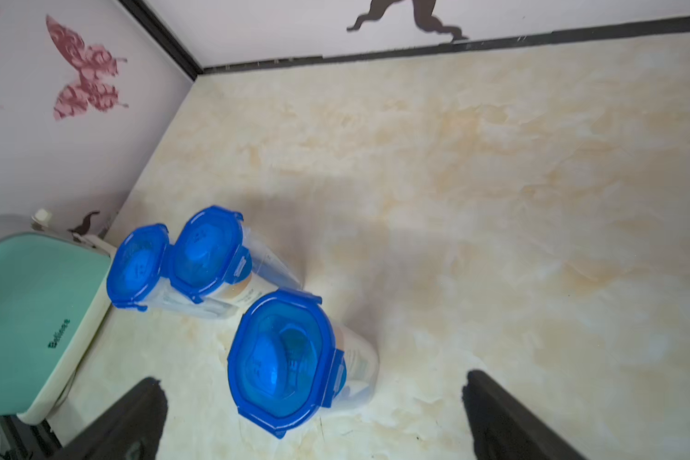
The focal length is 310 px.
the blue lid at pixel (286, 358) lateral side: left
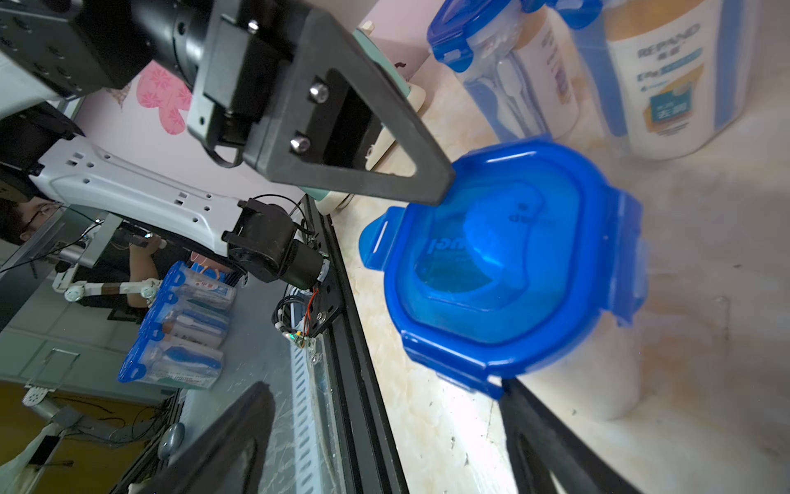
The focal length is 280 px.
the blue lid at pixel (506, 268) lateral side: right
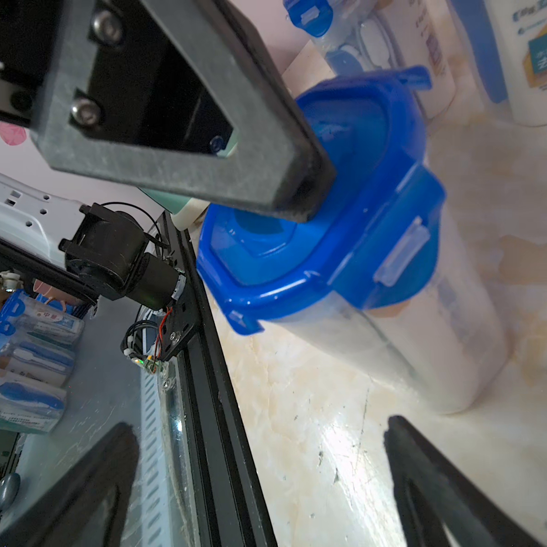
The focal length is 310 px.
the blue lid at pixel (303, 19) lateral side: right
